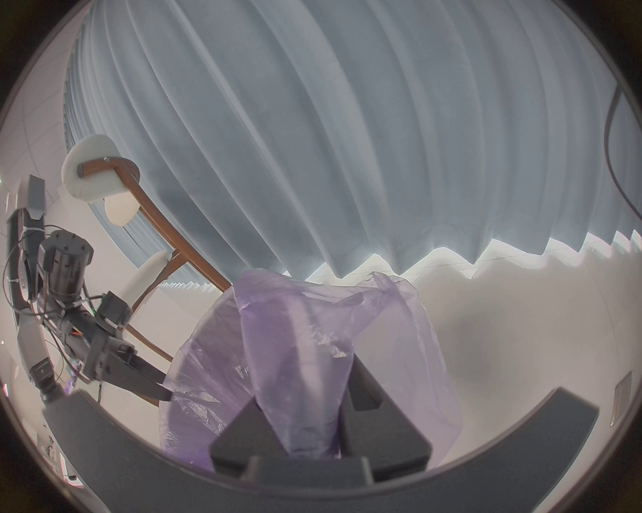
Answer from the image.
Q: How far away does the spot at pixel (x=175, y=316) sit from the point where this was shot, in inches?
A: 43.3in.
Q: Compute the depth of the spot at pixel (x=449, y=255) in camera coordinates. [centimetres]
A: 47.6cm.
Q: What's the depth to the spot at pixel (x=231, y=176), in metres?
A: 0.429m.
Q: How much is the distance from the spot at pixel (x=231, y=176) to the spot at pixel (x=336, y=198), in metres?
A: 0.299m.
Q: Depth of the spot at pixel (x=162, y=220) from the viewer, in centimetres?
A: 32.0cm.
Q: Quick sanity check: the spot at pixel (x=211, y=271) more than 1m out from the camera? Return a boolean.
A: False
